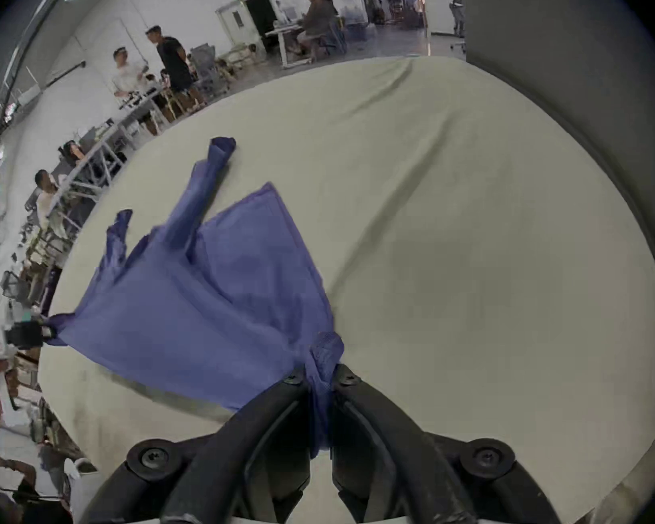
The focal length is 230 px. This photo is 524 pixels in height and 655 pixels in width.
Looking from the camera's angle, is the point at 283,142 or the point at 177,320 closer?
the point at 177,320

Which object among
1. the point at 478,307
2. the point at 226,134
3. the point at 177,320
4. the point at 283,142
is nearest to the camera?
the point at 478,307

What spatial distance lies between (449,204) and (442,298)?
130mm

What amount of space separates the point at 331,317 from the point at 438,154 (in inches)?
11.79

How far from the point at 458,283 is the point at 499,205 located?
0.138m

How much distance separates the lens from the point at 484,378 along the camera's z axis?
15.9cm

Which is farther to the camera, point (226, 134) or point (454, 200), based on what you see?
point (226, 134)

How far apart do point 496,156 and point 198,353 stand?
1.703 ft

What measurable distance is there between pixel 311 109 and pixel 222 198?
1.097ft

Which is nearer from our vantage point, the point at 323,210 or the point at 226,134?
the point at 323,210

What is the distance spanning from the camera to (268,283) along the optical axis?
21.7 centimetres

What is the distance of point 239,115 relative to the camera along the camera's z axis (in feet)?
2.077

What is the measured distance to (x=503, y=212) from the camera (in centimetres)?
23.7

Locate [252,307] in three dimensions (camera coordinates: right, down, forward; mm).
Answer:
(-81, 49, 235)

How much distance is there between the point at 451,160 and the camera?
0.986 feet

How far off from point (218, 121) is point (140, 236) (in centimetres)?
51.7

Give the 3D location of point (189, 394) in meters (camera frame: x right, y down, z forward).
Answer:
(-0.162, 0.157, 0.206)

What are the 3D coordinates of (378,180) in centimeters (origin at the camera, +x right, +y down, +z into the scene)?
(7.3, -11.6, 30.8)

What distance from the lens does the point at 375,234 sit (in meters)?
0.264

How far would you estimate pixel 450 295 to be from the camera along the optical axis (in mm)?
208

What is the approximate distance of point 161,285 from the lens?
0.282 meters

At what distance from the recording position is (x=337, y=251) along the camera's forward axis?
0.264m

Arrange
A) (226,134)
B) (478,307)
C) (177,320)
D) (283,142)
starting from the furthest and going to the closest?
(226,134)
(283,142)
(177,320)
(478,307)
